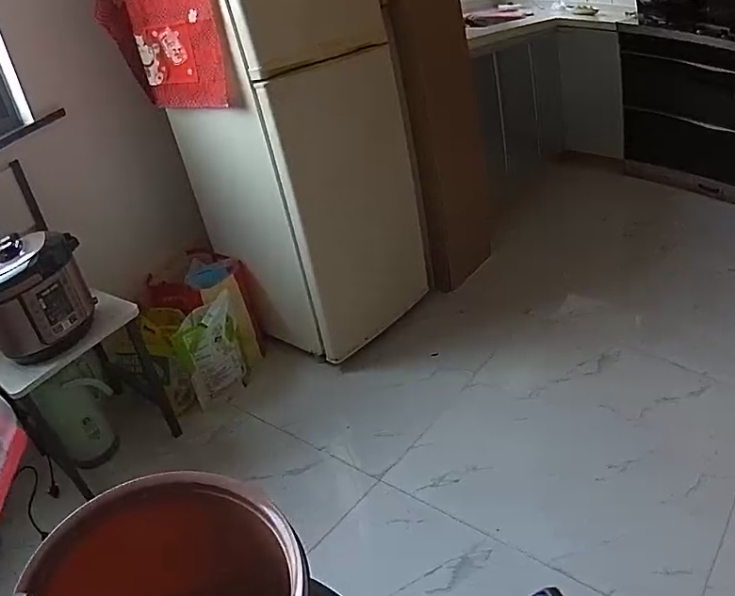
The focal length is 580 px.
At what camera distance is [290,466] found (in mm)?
1409

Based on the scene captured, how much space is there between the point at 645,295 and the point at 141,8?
176.8cm

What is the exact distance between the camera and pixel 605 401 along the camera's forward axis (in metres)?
1.449

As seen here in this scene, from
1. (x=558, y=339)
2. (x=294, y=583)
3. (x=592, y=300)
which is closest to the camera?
(x=294, y=583)

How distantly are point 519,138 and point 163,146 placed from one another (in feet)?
5.244

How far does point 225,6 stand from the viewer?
120.1cm

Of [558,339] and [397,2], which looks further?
[558,339]

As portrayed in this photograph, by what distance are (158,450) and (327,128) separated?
0.996m

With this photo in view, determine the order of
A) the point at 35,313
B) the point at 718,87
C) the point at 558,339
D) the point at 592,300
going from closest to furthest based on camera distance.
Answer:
the point at 35,313 → the point at 558,339 → the point at 592,300 → the point at 718,87

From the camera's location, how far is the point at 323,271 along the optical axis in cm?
155.5

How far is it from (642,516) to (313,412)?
0.903m

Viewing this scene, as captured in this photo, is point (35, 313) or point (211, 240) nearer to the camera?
point (35, 313)

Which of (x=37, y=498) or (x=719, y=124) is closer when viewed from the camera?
(x=37, y=498)

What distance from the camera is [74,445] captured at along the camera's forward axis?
1.425 m

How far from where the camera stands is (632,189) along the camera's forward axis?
2588 mm

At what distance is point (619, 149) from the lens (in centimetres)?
272.7

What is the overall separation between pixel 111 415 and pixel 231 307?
53.1 cm

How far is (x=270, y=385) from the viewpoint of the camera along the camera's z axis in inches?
66.69

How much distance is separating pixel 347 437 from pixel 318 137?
770 millimetres

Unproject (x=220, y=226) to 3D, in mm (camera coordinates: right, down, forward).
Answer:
(-433, -225, 1714)

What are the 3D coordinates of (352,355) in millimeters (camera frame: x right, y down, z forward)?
(-44, 174, 1758)

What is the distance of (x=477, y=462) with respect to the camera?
1339 millimetres

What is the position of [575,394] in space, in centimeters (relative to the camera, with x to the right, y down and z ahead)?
(56.6, 23.4, 148.7)
